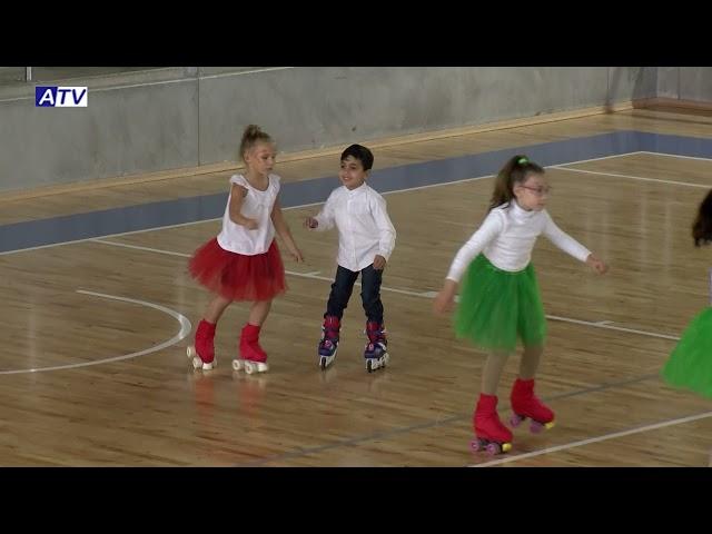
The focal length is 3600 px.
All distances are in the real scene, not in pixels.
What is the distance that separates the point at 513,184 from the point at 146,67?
48.8 feet

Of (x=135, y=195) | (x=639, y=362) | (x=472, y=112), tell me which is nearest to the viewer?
(x=639, y=362)

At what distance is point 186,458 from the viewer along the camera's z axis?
1516 cm

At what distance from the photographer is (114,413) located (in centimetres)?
1664

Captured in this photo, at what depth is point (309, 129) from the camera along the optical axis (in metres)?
32.7

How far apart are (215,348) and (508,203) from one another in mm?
4023

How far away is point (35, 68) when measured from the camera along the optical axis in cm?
2873

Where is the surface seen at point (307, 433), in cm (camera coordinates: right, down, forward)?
(-22, 74, 1606)

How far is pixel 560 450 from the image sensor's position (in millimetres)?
15656

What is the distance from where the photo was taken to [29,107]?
2822 cm

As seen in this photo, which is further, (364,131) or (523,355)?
(364,131)

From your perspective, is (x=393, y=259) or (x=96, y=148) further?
(x=96, y=148)

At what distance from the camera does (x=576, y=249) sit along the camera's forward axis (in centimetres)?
1570

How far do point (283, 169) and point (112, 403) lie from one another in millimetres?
14368

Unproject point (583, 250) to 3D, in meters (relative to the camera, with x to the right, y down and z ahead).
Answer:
(0.99, -0.07, 15.66)

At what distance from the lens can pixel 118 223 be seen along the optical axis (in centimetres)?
2628

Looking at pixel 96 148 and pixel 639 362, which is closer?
pixel 639 362

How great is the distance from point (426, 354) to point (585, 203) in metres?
9.40

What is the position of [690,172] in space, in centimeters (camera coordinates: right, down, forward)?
(291, -82, 3133)

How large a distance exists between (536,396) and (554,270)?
6.37 metres

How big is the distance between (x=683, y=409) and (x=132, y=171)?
1340 cm

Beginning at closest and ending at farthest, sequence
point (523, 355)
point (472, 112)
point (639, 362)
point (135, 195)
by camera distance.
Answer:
1. point (523, 355)
2. point (639, 362)
3. point (135, 195)
4. point (472, 112)

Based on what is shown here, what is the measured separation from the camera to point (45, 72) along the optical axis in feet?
94.6
